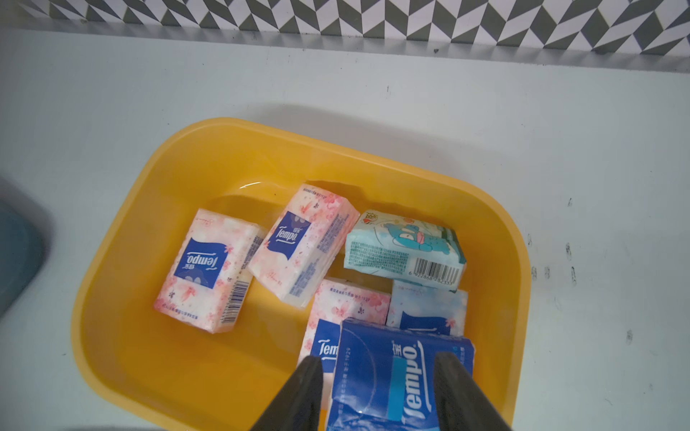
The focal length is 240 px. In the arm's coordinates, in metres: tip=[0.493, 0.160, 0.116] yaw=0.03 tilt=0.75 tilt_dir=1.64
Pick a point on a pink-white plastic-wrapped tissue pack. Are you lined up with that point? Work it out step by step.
Pink-white plastic-wrapped tissue pack: at (202, 293)
Spot straight below the gripper: (367, 345)
Gap right in the picture: about -0.115 m
Gap up in the picture: about 0.023 m
Picture right, in the arm's axes = (cos(yaw), sin(yaw)) = (cos(0.03), sin(0.03)) = (1.000, 0.030)
Picture up, in the arm's axes = (-sin(yaw), cos(yaw)) = (-0.030, 1.000)
Move = gap right * picture right + gap up * picture up = -0.115 * (1.000, 0.030) + 0.023 * (-0.030, 1.000) = (-0.116, 0.020) m
Goal = tip + move = (0.493, 0.160) + (-0.116, 0.020) = (0.377, 0.180) m
Distance to move = sqrt((-0.116)^2 + 0.020^2) = 0.118 m
Lined up (within 0.02 m)? 0.118 >= 0.02, so no
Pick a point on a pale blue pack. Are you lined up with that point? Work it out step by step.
Pale blue pack: at (396, 247)
Spot straight below the gripper: (367, 345)
Gap right in the picture: about 0.019 m
Gap up in the picture: about 0.050 m
Picture right, in the arm's axes = (cos(yaw), sin(yaw)) = (cos(0.03), sin(0.03)) = (1.000, 0.030)
Picture up, in the arm's axes = (-sin(yaw), cos(yaw)) = (-0.030, 1.000)
Move = gap right * picture right + gap up * picture up = 0.019 * (1.000, 0.030) + 0.050 * (-0.030, 1.000) = (0.017, 0.051) m
Goal = tip + move = (0.493, 0.160) + (0.017, 0.051) = (0.510, 0.211) m
Distance to move = sqrt(0.017^2 + 0.051^2) = 0.054 m
Lined up (within 0.02 m)? 0.054 >= 0.02, so no
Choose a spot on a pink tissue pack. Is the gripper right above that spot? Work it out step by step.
Pink tissue pack: at (343, 300)
Spot straight below the gripper: (367, 345)
Gap right in the picture: about -0.015 m
Gap up in the picture: about 0.021 m
Picture right, in the arm's axes = (cos(yaw), sin(yaw)) = (cos(0.03), sin(0.03)) = (1.000, 0.030)
Picture up, in the arm's axes = (-sin(yaw), cos(yaw)) = (-0.030, 1.000)
Move = gap right * picture right + gap up * picture up = -0.015 * (1.000, 0.030) + 0.021 * (-0.030, 1.000) = (-0.016, 0.021) m
Goal = tip + move = (0.493, 0.160) + (-0.016, 0.021) = (0.477, 0.181) m
Distance to move = sqrt((-0.016)^2 + 0.021^2) = 0.026 m
Lined up (within 0.02 m)? 0.026 >= 0.02, so no
